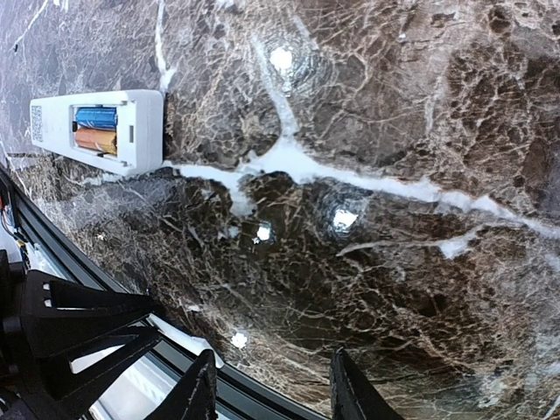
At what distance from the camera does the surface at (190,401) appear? 6.2 centimeters.
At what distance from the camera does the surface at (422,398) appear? 9.2 centimeters.
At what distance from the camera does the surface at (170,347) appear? 17.2 centimeters.
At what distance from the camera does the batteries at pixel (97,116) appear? 11.6 centimeters.
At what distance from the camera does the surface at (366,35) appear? 7.2 centimeters.
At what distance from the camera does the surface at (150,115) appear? 11.0 centimeters.
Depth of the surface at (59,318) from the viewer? 10.4 centimeters.
